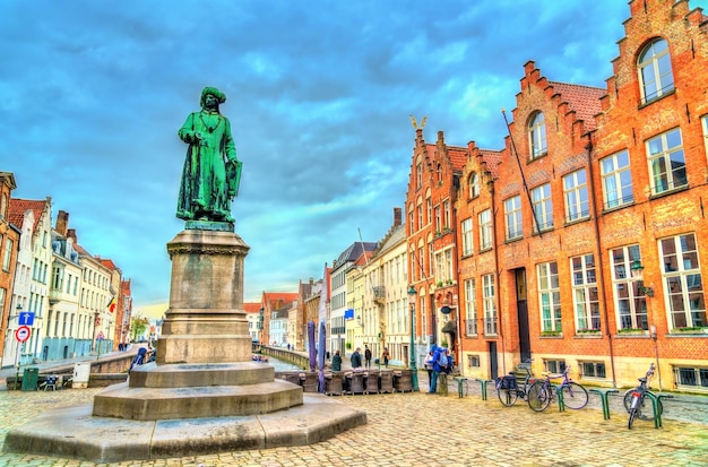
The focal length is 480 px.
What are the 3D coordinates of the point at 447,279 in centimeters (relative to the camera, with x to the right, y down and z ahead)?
(574, 285, 2978)

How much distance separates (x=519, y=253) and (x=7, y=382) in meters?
22.7

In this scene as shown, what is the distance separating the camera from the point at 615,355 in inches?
672

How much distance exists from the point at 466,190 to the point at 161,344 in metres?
21.5

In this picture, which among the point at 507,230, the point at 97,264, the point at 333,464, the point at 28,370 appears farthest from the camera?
the point at 97,264

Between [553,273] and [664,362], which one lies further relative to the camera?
[553,273]

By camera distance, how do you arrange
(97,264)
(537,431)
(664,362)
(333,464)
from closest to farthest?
(333,464)
(537,431)
(664,362)
(97,264)

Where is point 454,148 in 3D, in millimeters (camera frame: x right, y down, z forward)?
(6801, -5763, 32906)

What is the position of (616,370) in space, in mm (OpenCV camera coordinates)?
(9222, 4799, 16984)

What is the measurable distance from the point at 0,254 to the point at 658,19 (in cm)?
3567

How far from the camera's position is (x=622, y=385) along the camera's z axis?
1667cm

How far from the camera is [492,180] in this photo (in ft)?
82.7

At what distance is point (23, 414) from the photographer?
12.6m

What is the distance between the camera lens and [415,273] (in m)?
35.0

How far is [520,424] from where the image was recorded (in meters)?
10.1

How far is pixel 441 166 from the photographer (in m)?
31.4

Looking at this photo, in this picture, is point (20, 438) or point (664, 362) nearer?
point (20, 438)

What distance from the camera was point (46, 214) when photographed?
3912cm

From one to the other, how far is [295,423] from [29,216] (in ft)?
115

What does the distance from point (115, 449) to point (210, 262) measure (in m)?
4.33

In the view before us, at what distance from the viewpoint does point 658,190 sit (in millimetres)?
15875

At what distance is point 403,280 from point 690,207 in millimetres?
24802

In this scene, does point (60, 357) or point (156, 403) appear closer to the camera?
point (156, 403)
